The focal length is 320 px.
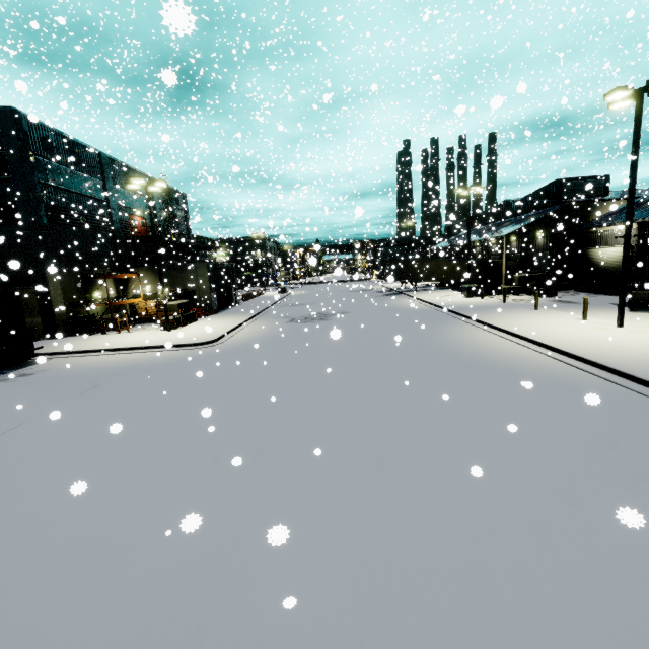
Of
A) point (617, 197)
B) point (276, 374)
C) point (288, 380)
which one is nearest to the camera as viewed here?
point (288, 380)

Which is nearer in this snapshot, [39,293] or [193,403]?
[193,403]

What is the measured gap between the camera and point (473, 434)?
721 centimetres

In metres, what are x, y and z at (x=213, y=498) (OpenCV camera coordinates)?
(-1.96, 3.07, 5.73)

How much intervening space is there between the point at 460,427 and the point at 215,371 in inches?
378

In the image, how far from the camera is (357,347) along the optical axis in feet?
51.4

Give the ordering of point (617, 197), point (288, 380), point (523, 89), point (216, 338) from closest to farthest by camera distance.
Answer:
point (523, 89), point (288, 380), point (216, 338), point (617, 197)

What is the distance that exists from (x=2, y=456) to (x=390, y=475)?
9.05 metres

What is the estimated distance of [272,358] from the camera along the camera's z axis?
48.3 ft

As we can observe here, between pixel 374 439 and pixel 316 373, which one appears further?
pixel 316 373

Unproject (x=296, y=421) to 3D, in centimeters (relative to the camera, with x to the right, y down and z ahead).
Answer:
(-72, 252, 843)

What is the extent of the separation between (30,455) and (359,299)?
32139mm

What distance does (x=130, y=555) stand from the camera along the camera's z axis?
4668mm

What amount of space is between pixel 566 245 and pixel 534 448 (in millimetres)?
31700

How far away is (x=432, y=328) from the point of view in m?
18.9

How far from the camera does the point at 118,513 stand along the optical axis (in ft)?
18.1

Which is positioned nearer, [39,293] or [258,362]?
[258,362]

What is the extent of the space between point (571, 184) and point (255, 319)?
33.5 m

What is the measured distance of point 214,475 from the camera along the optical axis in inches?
253

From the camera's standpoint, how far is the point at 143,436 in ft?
27.0

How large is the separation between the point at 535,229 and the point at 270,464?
1551 inches

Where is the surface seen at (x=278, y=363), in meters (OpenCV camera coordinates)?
(-1.97, 1.67, 13.86)

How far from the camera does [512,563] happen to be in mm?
4141
